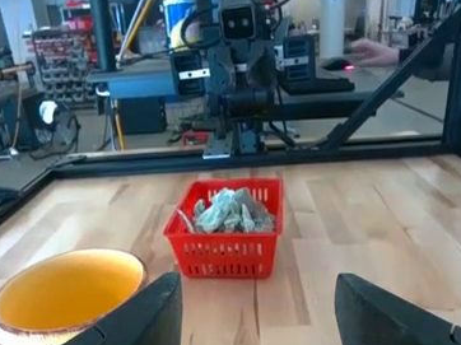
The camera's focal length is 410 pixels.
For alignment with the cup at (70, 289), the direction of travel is left.
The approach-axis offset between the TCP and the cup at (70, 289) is 12.8 cm.
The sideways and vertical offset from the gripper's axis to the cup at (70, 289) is 10.5 cm to the left and 7.3 cm down.
